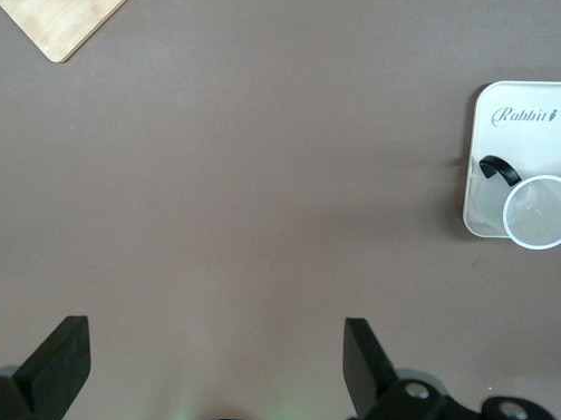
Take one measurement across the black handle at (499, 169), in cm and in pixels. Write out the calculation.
Physical size ≈ 5.2 cm
Edge pixels: (480, 163), (520, 177)
Size in pixels = √((520 − 480)² + (177 − 163)²) = 42 px
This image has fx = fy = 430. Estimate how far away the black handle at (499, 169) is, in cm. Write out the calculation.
Depth = focal length × physical size / size in pixels = 430 × 5.2 / 42 = 53.2 cm
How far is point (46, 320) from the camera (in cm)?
68.2
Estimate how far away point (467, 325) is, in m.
0.656
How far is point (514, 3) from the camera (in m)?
0.570
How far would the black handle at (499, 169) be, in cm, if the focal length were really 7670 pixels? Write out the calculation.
Depth = focal length × physical size / size in pixels = 7670 × 5.2 / 42 = 949.6 cm
